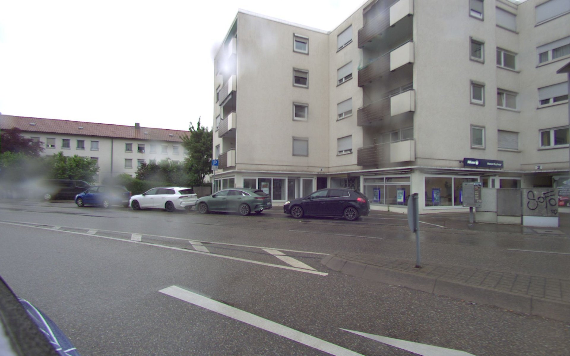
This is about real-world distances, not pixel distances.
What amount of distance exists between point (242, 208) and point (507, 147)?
60.0 feet

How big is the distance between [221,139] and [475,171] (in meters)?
19.5

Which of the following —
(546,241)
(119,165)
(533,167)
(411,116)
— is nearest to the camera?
(546,241)

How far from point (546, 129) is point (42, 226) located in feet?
91.2

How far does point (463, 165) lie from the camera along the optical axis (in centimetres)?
1757

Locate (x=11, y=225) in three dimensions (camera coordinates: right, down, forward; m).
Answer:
(-8.94, 1.55, 9.85)

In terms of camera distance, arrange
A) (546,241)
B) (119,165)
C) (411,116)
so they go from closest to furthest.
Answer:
(546,241)
(411,116)
(119,165)

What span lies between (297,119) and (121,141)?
38142mm

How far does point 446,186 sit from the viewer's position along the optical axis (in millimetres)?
24283

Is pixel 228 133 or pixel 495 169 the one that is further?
pixel 228 133

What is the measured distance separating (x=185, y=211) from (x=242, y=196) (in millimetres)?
3966

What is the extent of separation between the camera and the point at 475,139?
61.7 ft

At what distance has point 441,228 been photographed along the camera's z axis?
10.5 metres

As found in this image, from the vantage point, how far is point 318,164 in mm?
24582

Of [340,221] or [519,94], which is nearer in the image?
[340,221]

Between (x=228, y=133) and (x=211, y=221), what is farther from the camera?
(x=228, y=133)

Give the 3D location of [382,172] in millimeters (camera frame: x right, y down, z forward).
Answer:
(6586, -263, 19132)

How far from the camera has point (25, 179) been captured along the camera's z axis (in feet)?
98.2

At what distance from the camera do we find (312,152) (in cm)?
2441

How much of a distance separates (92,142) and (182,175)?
2326 centimetres

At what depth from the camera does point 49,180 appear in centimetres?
2802

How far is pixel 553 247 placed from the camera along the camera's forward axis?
11292 millimetres

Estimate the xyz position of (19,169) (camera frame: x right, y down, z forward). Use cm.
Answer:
(-2602, -72, 2946)
